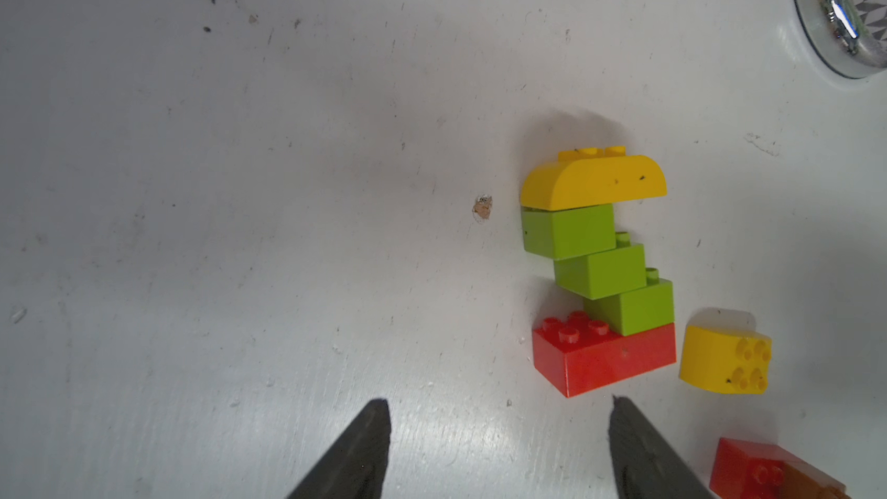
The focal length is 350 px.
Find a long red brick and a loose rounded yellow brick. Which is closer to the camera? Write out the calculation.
Long red brick: pixel (602, 358), depth ≈ 16.2 cm
Loose rounded yellow brick: pixel (725, 361), depth ≈ 20.9 cm
Compare the depths: 16.2 < 20.9
Closer to the camera: long red brick
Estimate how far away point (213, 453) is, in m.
0.137
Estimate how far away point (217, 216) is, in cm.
13.6
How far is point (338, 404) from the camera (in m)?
0.152
